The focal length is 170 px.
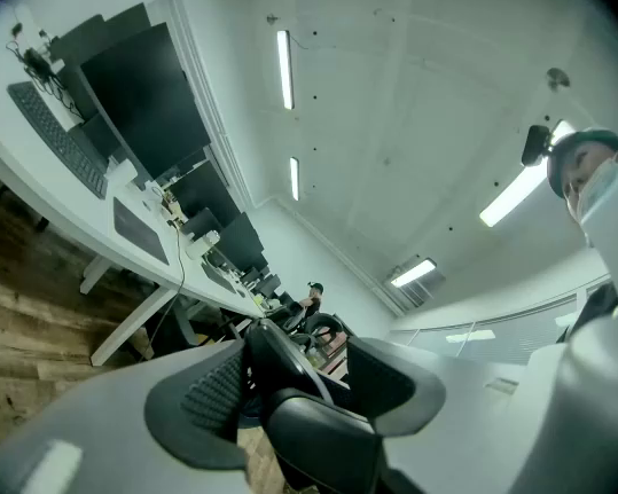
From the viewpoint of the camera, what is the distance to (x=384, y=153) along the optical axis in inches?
97.08

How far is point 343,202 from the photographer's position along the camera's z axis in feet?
12.66

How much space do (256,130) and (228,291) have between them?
379.9 cm

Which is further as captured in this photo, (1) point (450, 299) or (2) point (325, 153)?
(2) point (325, 153)

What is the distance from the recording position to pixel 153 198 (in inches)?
31.43

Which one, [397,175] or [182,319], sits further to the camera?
[397,175]

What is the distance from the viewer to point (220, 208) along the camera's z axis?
1.33 meters

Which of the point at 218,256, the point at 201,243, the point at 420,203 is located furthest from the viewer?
the point at 420,203

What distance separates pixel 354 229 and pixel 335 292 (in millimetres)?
1603

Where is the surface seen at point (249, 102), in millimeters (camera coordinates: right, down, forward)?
(-1171, -2973, 2848)

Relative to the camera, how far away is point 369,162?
2.76 metres

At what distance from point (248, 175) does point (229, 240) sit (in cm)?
363.3

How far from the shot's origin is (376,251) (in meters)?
4.14

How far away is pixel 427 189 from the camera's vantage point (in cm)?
236.7

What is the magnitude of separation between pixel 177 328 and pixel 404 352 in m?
0.77

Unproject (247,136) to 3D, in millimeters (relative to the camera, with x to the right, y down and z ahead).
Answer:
(-1349, -2477, 3378)

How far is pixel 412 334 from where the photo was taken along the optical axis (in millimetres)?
2591

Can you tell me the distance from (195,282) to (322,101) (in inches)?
129.43

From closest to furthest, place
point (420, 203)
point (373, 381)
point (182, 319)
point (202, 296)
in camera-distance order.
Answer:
point (373, 381), point (182, 319), point (202, 296), point (420, 203)

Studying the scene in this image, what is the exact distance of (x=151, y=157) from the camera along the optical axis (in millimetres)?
478

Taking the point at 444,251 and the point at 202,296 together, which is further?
the point at 444,251

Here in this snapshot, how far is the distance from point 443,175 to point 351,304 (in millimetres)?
3119

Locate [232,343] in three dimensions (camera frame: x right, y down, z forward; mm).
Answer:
(-48, 61, 94)
